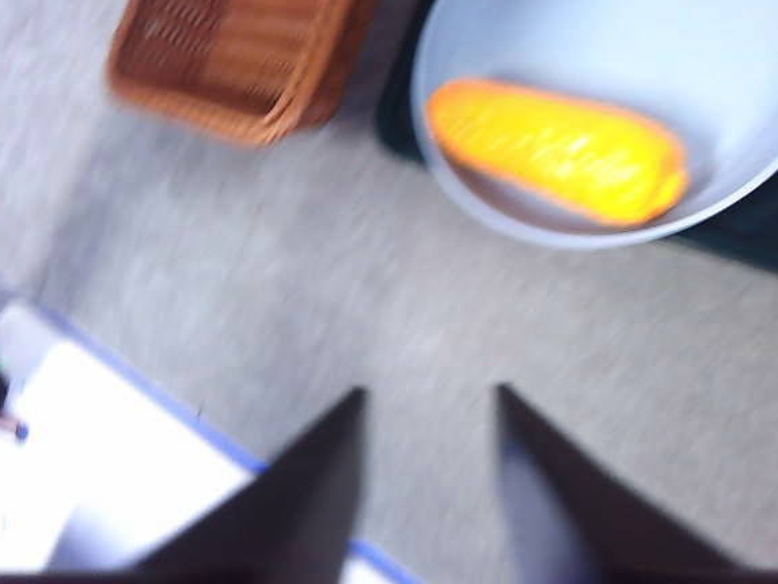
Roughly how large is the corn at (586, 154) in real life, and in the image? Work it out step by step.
Real span ≈ 13.0 cm
Edge pixels: (435, 93), (680, 193)
Span in the image = √((680 − 435)² + (193 − 93)²) = 265 px
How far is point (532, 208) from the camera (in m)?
0.305
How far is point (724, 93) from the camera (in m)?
0.281
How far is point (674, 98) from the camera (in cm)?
29.2
